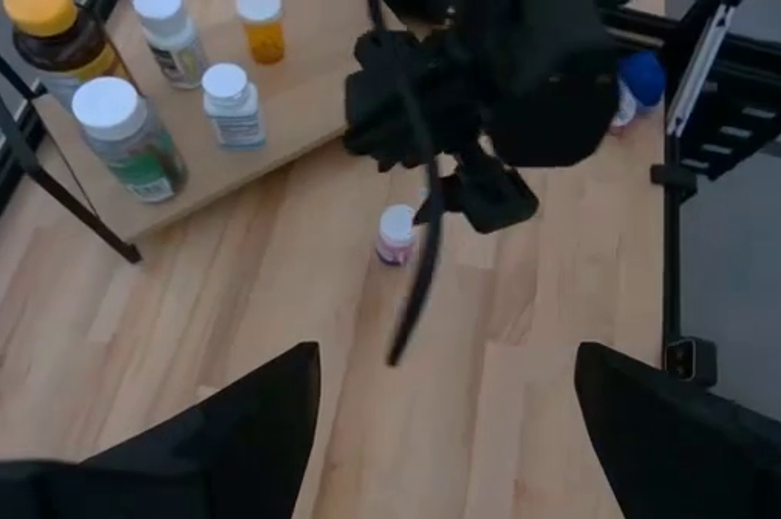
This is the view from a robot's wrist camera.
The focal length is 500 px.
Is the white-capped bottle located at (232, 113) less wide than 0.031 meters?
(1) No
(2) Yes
1
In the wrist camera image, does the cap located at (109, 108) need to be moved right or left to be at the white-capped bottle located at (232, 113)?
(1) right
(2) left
1
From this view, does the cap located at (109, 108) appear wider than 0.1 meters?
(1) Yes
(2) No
2
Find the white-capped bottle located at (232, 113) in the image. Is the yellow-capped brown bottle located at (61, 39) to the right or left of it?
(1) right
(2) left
2
